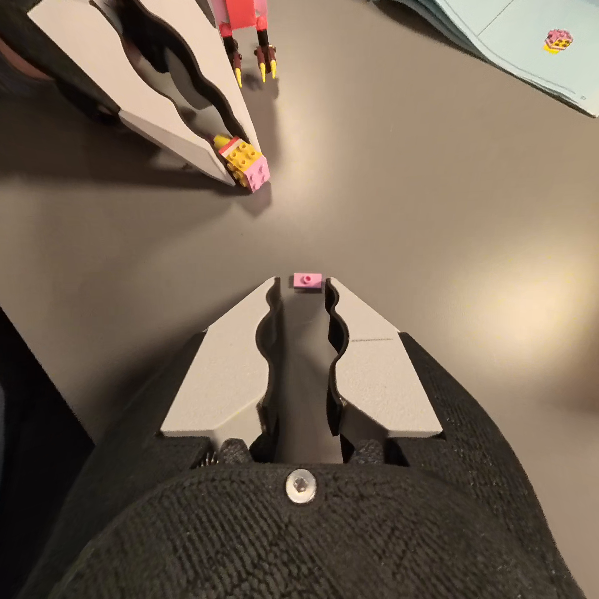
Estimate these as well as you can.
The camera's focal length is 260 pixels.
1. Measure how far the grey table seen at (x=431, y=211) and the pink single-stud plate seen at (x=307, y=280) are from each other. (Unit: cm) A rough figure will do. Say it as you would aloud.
nine centimetres
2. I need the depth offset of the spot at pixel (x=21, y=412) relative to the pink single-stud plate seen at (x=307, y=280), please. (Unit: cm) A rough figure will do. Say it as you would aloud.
five centimetres
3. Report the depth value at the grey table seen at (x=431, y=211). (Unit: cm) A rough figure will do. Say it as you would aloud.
seventeen centimetres
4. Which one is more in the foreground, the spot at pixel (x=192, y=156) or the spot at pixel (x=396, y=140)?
the spot at pixel (x=192, y=156)
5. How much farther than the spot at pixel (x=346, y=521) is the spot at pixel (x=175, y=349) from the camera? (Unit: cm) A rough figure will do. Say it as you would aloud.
ten centimetres
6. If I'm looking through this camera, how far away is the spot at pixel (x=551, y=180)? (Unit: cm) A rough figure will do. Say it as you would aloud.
seventeen centimetres
